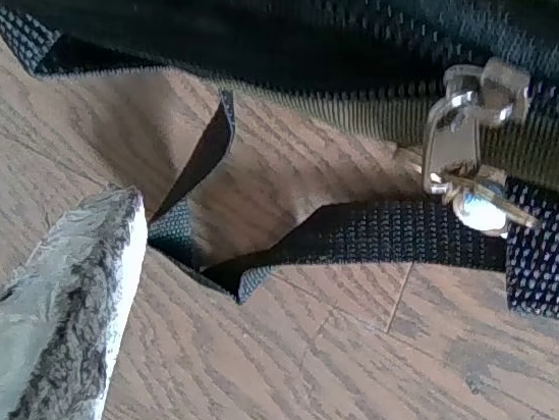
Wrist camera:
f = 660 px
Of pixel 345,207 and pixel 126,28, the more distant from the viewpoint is pixel 345,207.
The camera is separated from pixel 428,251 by 25.6 centimetres.
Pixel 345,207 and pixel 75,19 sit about 17.0 centimetres from each other.
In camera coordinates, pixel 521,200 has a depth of 12.2 centimetres.
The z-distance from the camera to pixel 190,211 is 32.1 centimetres.
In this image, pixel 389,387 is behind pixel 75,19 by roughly 17.4 centimetres.
